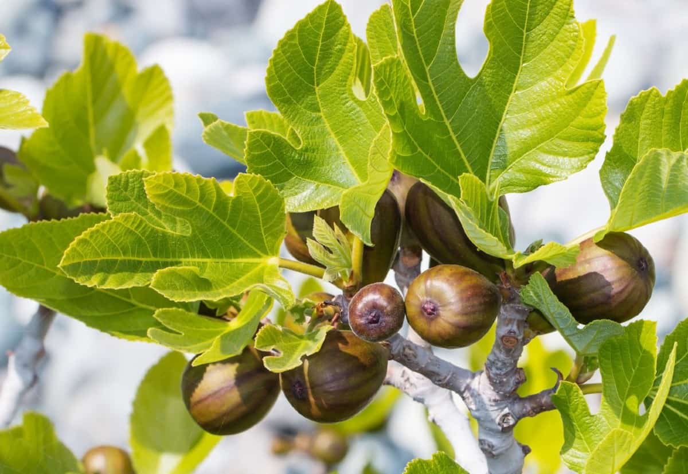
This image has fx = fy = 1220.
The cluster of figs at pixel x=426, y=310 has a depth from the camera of 562 mm.
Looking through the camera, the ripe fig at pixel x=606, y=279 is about 566 mm away.
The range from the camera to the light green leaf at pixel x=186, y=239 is 568 mm.
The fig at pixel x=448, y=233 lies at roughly 596 mm from the camera.
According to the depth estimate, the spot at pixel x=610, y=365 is 565 mm from the camera.
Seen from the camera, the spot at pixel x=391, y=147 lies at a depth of 540 mm.
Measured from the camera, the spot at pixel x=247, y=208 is 566 mm away.
